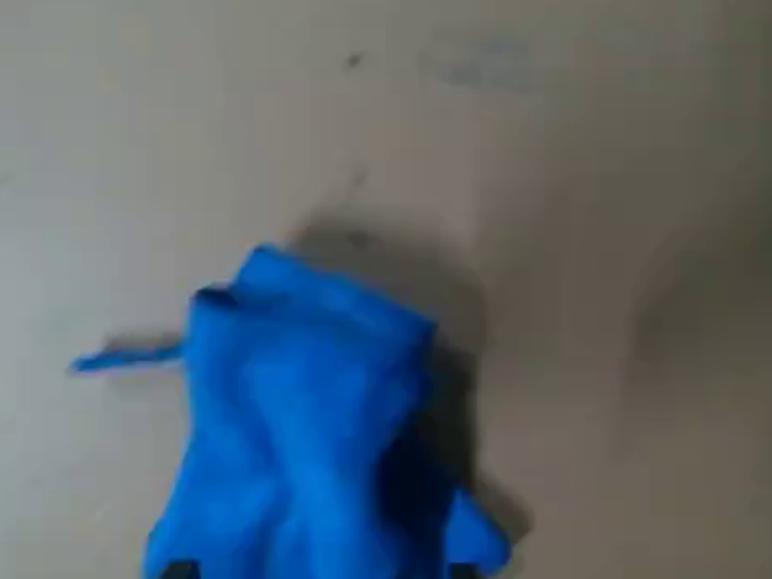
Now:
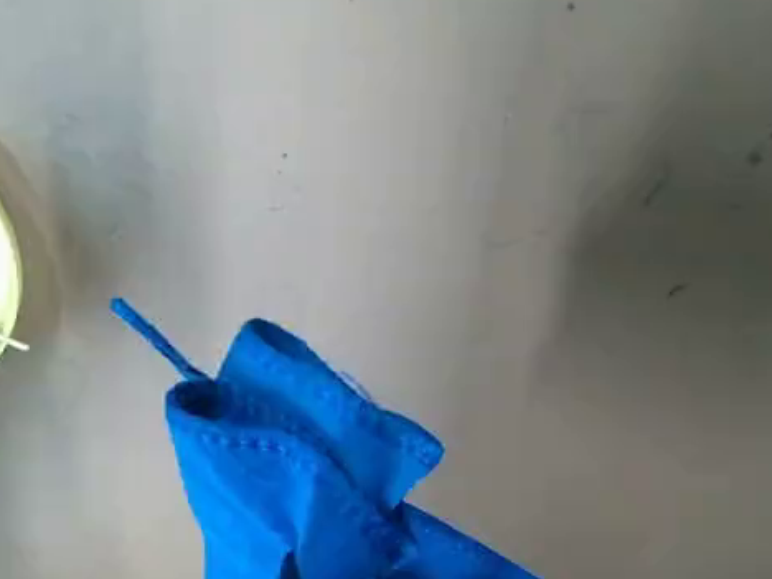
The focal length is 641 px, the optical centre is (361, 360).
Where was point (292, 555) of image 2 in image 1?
moved
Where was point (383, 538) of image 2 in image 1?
moved
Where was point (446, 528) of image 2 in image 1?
moved
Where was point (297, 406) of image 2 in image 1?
moved
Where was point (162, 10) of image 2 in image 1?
out of view
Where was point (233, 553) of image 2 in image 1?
moved
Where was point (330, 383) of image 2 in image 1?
moved
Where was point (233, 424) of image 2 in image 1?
moved
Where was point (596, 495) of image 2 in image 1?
out of view
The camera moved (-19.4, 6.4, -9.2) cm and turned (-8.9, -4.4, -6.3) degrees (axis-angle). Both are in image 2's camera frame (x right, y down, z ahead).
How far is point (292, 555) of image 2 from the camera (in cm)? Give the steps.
Match in image 1: it moved, so can't triangulate
Depth by eye ≈ 13.4 cm
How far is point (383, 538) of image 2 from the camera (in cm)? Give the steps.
Match in image 1: it moved, so can't triangulate
Depth by eye ≈ 13.2 cm
